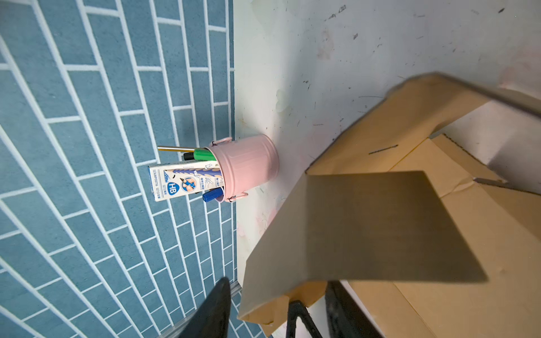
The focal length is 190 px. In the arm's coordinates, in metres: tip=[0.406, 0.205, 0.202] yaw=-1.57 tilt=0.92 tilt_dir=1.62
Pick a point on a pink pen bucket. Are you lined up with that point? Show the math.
Pink pen bucket: pixel (246, 157)
Spot straight below the gripper: (418, 172)
Error right in the picture ≈ -0.221 m
Error up in the picture ≈ -0.042 m (measured in the arm's xy plane; from this camera angle, the point appears above the landing spot)
Picture right, in the arm's axes = (cos(yaw), sin(yaw)) = (cos(-1.57), sin(-1.57)) = (0.001, -1.000)
Picture up, in the arm's axes = (-sin(yaw), cos(yaw)) = (1.000, 0.001)
Move = error right * picture right + error up * picture up = -0.221 * (0.001, -1.000) + (-0.042) * (1.000, 0.001) = (-0.042, 0.221) m
Goal = tip + move = (0.406, 0.205) + (-0.042, 0.221) = (0.364, 0.426) m
Length of the move = sqrt((-0.042)^2 + 0.221^2) = 0.225 m
Lined up (within 0.02 m)? 0.225 >= 0.02, so no
